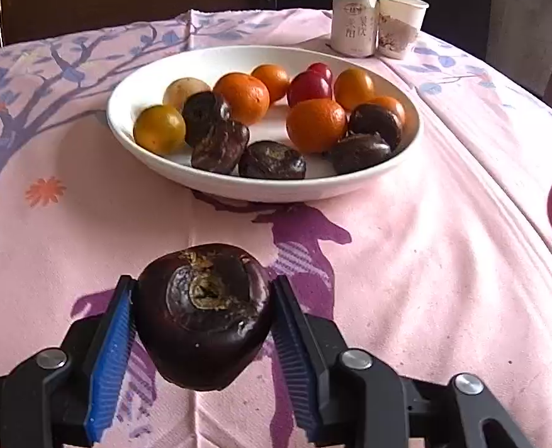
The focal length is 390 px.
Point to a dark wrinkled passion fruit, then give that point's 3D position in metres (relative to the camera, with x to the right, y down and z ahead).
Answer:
[203, 315], at (-0.019, 0.026, 0.104)

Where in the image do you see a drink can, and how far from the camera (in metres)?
(354, 21), 0.449 metres

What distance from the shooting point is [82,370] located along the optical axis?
0.073m

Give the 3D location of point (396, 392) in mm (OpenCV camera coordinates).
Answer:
(27, 35, 74)

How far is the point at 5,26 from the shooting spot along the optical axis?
842mm

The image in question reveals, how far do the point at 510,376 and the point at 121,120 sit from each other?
308mm

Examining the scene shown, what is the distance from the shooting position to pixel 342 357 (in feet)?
0.276

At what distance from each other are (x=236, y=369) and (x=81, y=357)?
0.149ft

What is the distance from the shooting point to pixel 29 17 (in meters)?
0.861

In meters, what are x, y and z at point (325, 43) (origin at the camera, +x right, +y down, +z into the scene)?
(0.080, -0.255, 0.514)

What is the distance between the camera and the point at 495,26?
1333 millimetres

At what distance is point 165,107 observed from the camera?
25.0 cm

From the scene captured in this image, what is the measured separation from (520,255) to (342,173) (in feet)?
0.470

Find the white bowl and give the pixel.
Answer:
(124,119)

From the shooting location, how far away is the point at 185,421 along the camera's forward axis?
0.148 meters

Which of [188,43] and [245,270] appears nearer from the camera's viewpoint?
[245,270]

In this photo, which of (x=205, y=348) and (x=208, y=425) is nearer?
(x=205, y=348)

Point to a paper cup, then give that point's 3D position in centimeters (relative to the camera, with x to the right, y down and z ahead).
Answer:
[400, 24], at (17.8, -25.8, 45.2)

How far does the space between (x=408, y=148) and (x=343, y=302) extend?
0.113 meters

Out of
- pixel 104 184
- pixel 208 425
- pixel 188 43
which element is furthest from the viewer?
pixel 188 43

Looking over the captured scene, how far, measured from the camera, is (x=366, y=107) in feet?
0.868
